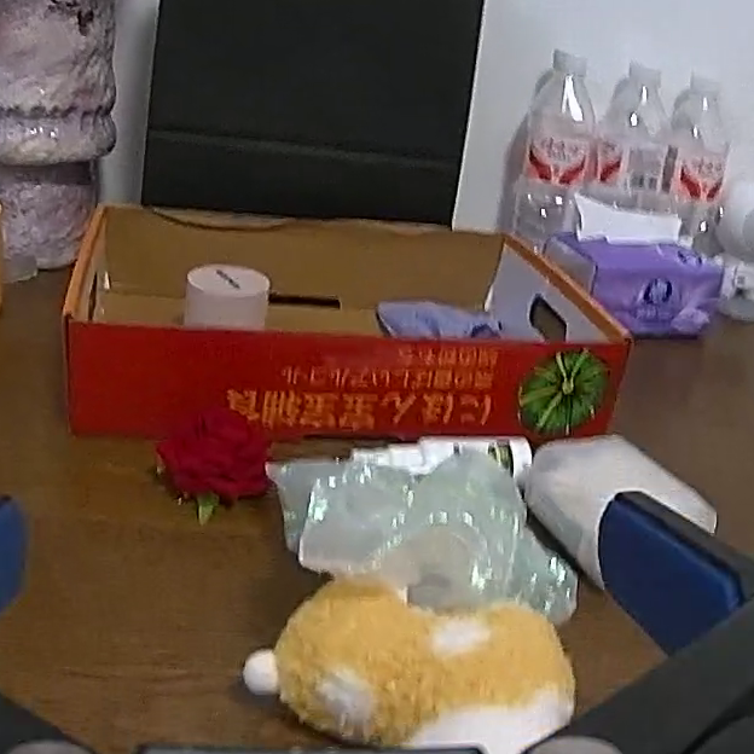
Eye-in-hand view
**If the photo is revealed on screen with an upward wipe, which of the pale roll or the plush toy shows up first?**
The plush toy

**If the camera were pointing due south, would the plush toy be east or west of the pale roll?**
West

**If this image were projected onto a thin translucent screen, which side of the plush toy would the red rose at (215, 457) seem to be on, right or left, to someone standing behind the screen?**
Right

**With y measured upward from the image's bottom edge, which of the plush toy or the red rose at (215, 457) comes first when sorting by y ascending?**
The plush toy

**If the pale roll were pushed a little toward the left edge of the frame, would it get farther from the centre?**
Yes

**Trimming the picture strip by strip from its top, does the red rose at (215, 457) survive longer than the pale roll?**
Yes

